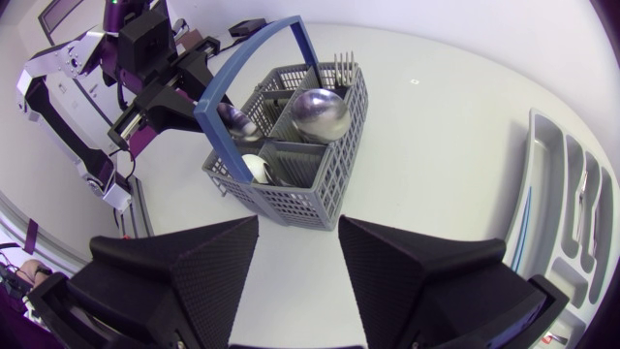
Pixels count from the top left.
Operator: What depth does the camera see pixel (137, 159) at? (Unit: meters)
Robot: 0.590 meters
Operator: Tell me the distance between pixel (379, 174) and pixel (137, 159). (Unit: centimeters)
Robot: 72.2 centimeters
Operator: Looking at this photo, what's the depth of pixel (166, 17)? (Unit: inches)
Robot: 5.4 inches
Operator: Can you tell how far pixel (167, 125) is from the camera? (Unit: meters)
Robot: 0.194 meters
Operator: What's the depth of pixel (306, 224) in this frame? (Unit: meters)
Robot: 0.265 meters
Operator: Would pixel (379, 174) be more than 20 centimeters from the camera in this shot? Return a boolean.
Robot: true
